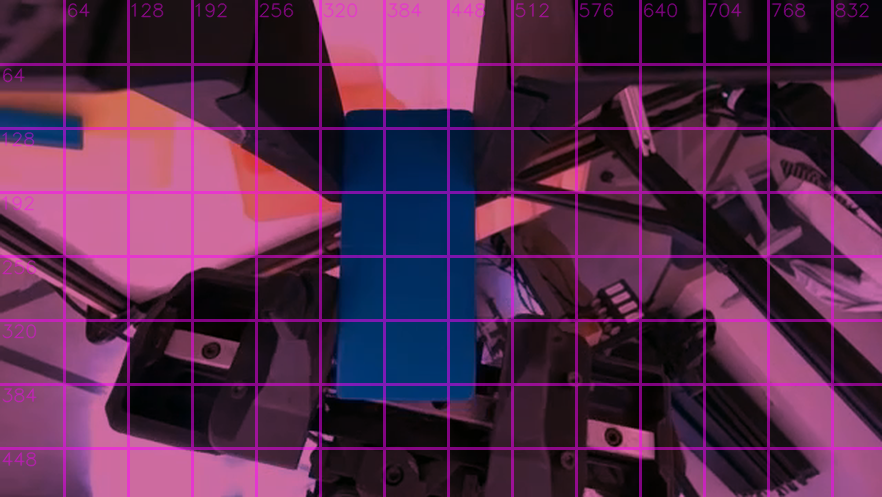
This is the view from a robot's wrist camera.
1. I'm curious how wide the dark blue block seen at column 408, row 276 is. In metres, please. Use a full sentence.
The dark blue block seen at column 408, row 276 has a width of 0.029 m.
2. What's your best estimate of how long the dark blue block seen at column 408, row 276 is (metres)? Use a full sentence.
The actual length of the dark blue block seen at column 408, row 276 is close to 0.064 m.
